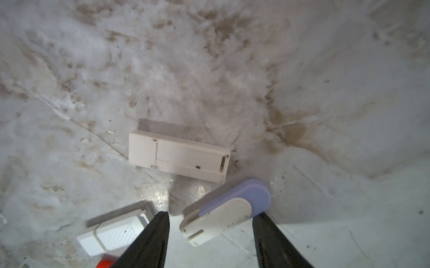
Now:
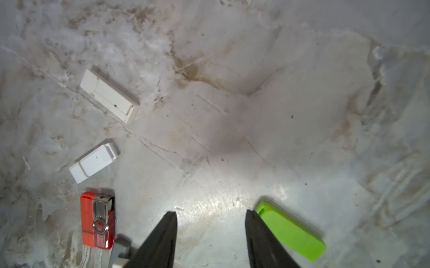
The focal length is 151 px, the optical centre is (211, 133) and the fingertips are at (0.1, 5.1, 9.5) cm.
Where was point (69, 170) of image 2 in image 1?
[77, 240]
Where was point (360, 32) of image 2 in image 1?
out of view
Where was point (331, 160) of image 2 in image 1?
out of view
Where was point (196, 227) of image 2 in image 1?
out of view
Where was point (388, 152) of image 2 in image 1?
out of view
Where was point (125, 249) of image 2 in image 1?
out of view
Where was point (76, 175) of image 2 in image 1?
[89, 247]
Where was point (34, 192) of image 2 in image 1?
[16, 251]
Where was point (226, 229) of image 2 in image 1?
out of view
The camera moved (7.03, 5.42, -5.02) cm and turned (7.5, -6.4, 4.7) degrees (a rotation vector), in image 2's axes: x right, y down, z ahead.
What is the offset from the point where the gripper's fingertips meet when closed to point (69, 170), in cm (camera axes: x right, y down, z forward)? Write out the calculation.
Match in image 1: (77, 240)
Lens distortion: small
Corrected for the turn = (77, 240) rotated by (-7.5, 6.4, -4.7) degrees = (102, 272)
Shift in y = 272 - 170 = 102 px
Pixels from centre = 272 - 133 = 139 px
Depth = (focal length · move down - pixels from centre · move ahead) / shift = (151 · 5.42 - 139 · (-5.02)) / 102 = (818.42 - (-697.78)) / 102 = 1516.2 / 102 = 14.9 cm
Right of the camera ≈ -14.1 cm
Down from the camera ≈ 3.5 cm
Offset = (right, down, depth) - fingertips = (-14.1, 3.5, 14.9) - (0.1, 5.1, 9.5) = (-14.2, -1.6, 5.4) cm
Between the fingers? no
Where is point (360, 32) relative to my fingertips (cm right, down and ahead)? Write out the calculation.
Match in image 1: out of view, so can't triangulate
Depth ≈ 10.2 cm
Right of the camera ≈ 10.1 cm
Down from the camera ≈ -6.4 cm
Offset = (right, down, depth) - fingertips = (10.1, -6.4, 10.2) - (0.1, 5.1, 9.5) = (10.0, -11.5, 0.7) cm
Between the fingers? no
